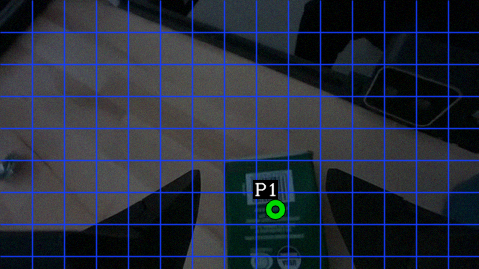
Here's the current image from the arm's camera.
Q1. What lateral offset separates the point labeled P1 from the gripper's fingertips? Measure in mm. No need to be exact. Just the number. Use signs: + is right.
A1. +10

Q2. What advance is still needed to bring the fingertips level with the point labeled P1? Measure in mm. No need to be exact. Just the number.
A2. 23

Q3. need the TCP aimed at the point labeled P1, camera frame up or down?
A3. down

